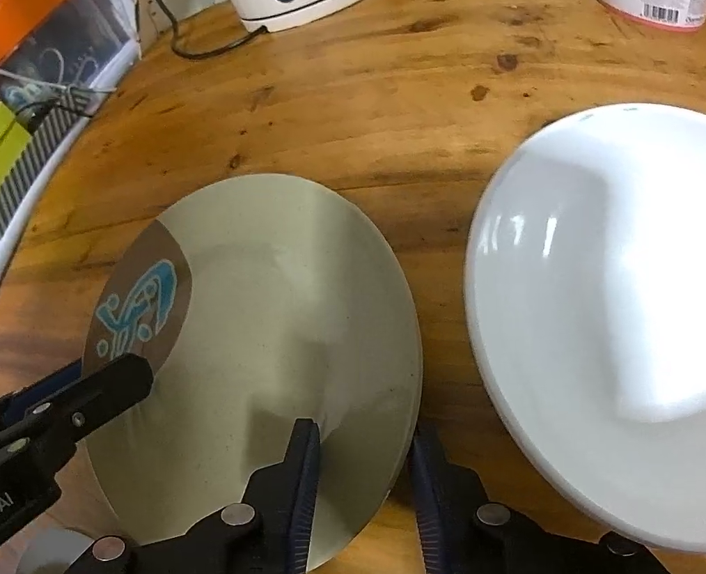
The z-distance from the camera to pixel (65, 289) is 25cm.
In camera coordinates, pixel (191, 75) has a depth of 34cm.
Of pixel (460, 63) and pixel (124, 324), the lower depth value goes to pixel (124, 324).
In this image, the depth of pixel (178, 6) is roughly 47cm.
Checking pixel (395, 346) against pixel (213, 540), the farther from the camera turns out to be pixel (395, 346).
